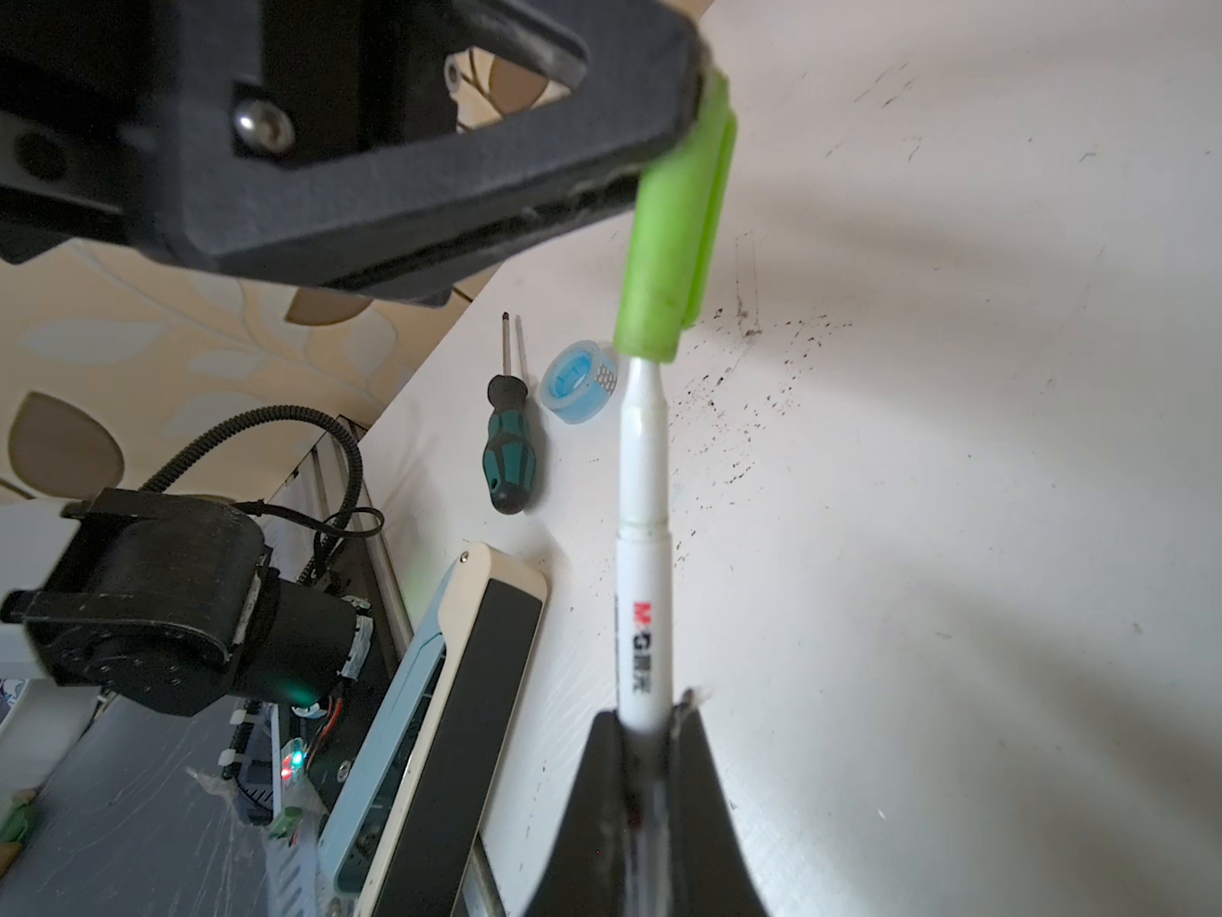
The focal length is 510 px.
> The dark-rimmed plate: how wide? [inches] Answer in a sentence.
I don't see the dark-rimmed plate anywhere in the frame.
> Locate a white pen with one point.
column 645, row 556
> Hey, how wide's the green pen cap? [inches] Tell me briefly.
Best guess: 0.5 in.
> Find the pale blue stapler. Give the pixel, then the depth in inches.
column 439, row 715, 8.8 in
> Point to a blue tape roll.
column 578, row 380
